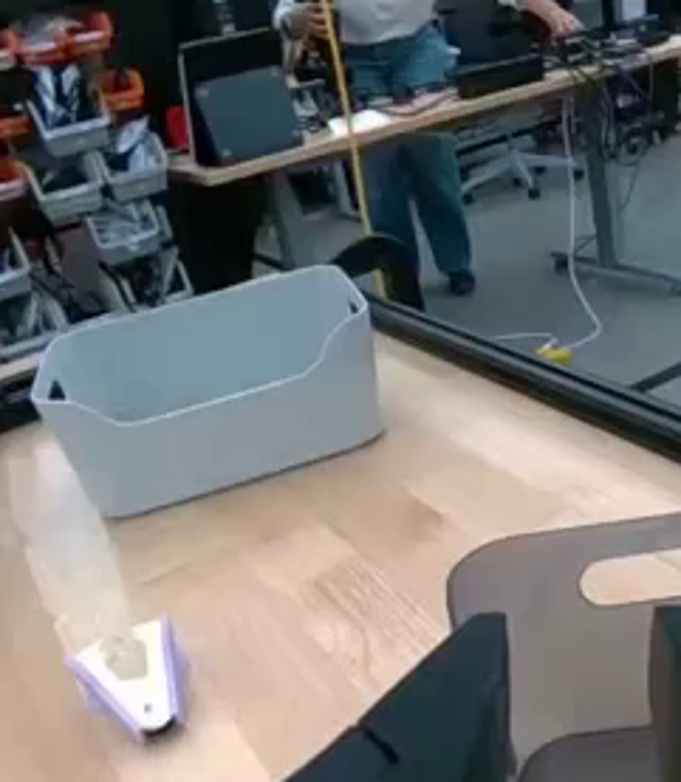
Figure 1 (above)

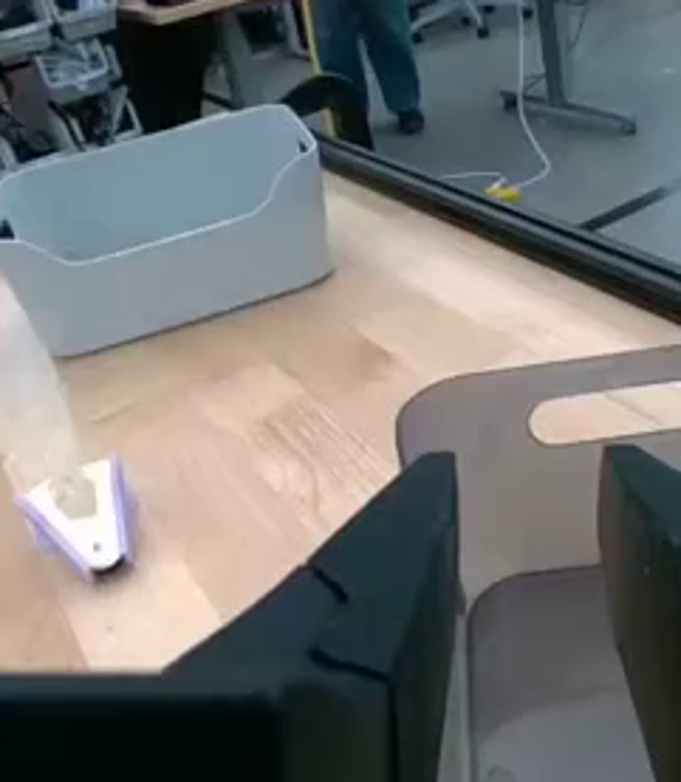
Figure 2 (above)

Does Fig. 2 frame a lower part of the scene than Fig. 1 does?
yes
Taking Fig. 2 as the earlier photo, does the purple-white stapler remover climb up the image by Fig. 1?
no
